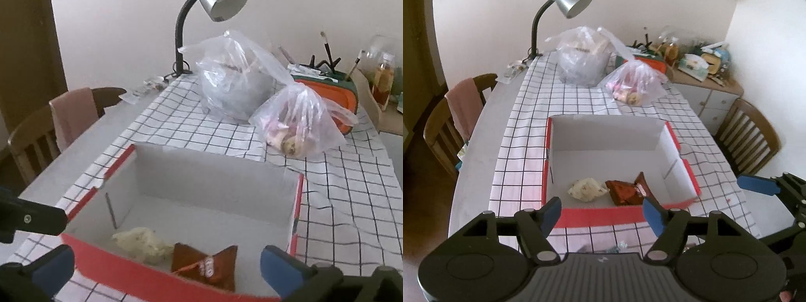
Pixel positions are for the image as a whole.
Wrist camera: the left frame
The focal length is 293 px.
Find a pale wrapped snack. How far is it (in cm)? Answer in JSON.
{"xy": [142, 244], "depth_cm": 37.7}
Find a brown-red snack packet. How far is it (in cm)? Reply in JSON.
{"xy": [206, 264], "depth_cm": 33.8}
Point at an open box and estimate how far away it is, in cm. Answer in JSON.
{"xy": [198, 195], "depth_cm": 48.2}
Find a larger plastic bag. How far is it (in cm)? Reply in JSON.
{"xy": [234, 81], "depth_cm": 66.1}
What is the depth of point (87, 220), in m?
0.383
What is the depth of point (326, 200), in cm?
47.7
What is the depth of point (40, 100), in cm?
243.1
